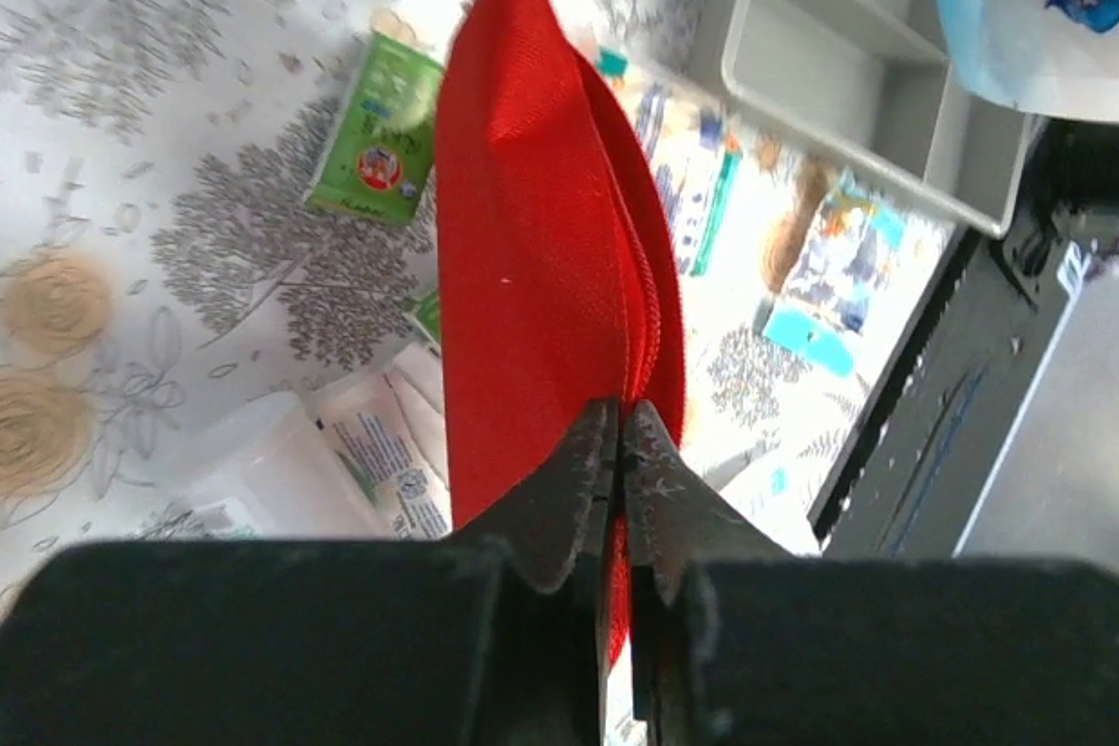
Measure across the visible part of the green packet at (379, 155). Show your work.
Physical size ≈ 6.1 cm
Endpoints: (355, 214), (422, 54)
Size in the image = √((422 - 355)² + (214 - 54)²) = 173 px
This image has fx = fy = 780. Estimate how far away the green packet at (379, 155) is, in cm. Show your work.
Distance = focal length · physical size / size in the image = 780 · 6.1 / 173 = 27.5 cm
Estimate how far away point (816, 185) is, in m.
0.41
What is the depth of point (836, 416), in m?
0.44
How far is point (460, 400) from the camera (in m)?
0.17
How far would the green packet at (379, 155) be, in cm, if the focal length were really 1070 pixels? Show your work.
Distance = focal length · physical size / size in the image = 1070 · 6.1 / 173 = 37.7 cm
